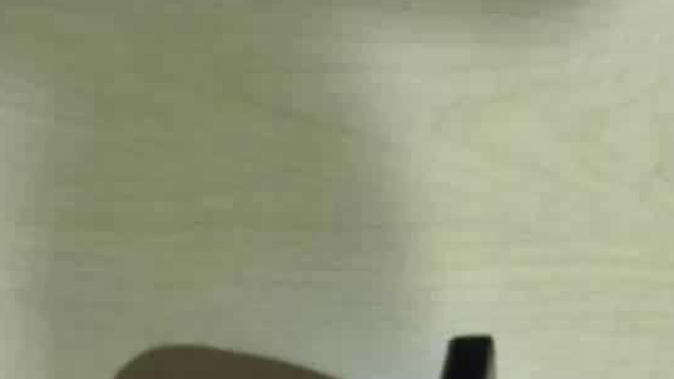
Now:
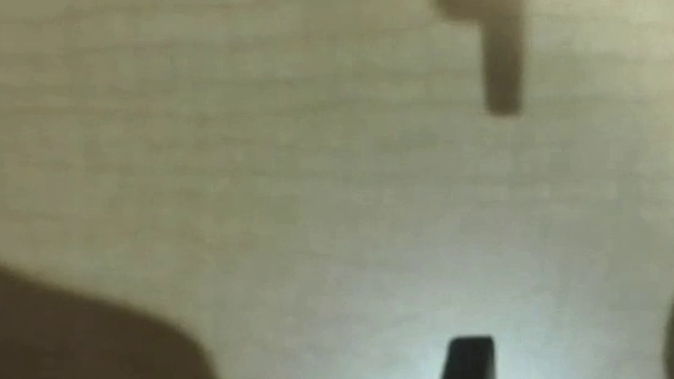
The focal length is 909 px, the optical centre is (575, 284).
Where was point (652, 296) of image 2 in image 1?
out of view
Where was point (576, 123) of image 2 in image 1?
[644, 345]
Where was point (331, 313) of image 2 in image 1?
out of view
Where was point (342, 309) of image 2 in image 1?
out of view
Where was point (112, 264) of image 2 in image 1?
out of view
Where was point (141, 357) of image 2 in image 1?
out of view
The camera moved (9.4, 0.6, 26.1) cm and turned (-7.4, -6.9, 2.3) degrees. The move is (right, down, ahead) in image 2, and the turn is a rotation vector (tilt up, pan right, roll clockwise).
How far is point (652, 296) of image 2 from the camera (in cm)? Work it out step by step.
Same point in image 1: out of view, so can't triangulate
Depth: about 23.2 cm
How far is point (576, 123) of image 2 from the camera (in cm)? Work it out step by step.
Same point in image 1: (644, 345)
Lens distortion: small
With the camera's turn undone = (644, 345) rotated by (7.4, 6.9, -2.3) degrees = (756, 222)
Disparity in x = 756 - 576 = 180 px
Pixels from centre = 756 - 575 = 181 px
Depth = (focal length * move right - pixels from centre * move ahead) / disparity = (909 * 9.4 - 181 * 26.1) / 180 = (8544.6 - 4724.1) / 180 = 3820.5 / 180 = 21.2 cm
